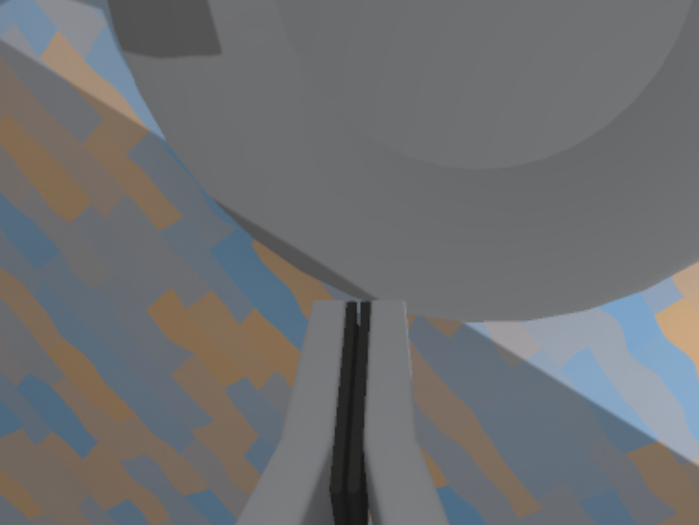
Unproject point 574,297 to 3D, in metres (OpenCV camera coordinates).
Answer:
(0.067, 0.010, 0.210)

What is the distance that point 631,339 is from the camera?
8.98 inches

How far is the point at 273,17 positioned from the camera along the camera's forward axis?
8.55 inches

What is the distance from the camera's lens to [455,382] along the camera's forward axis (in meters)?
0.25

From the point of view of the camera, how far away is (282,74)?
0.725 feet

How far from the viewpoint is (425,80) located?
212 mm

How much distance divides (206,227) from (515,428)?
0.13 m

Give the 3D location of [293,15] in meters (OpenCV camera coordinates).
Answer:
(-0.016, -0.072, 0.216)

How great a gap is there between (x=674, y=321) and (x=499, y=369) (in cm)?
5.9

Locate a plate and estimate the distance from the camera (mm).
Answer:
[499,91], 208 mm

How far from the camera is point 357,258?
22.7cm

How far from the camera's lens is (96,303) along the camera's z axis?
0.909ft

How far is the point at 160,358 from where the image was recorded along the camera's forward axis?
27.9cm
